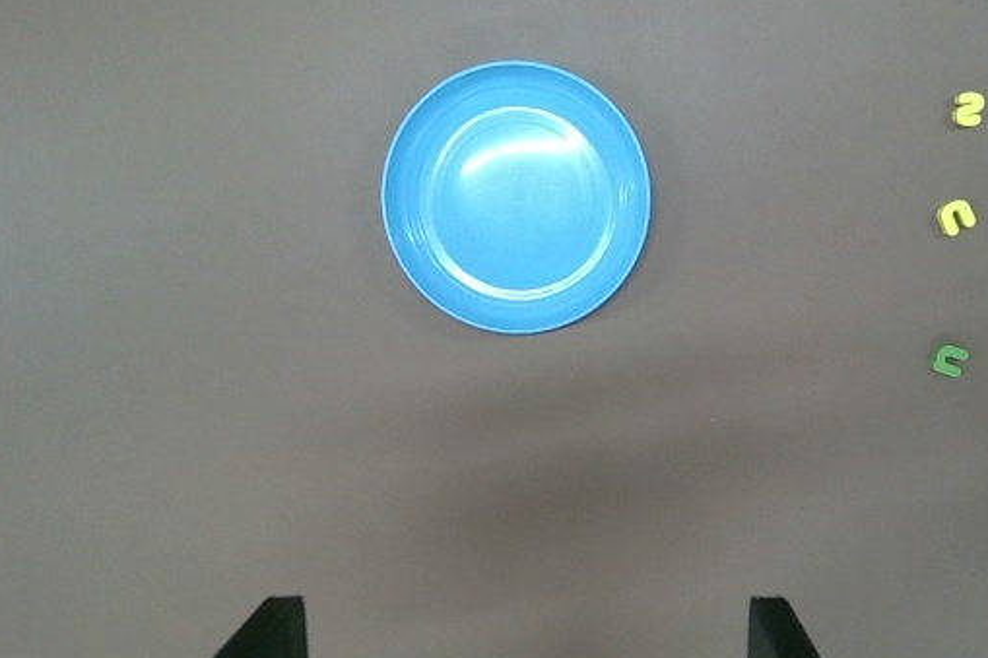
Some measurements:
Give the lateral move that would center the gripper on the blue plate seen at 515,197. Give it in inches.
Answer: Left by 1.4 in.
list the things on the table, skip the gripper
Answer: a plate and three small letter-shaped pieces
Gripper-frame vertical error to the blue plate seen at 515,197? Give it in inches.
Answer: Up by 4.9 in.
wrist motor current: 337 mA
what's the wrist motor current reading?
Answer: 337 mA
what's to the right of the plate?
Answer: small yellow and green letter shapes
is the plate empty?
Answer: yes, it's empty
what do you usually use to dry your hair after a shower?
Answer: a towel or hair dryer
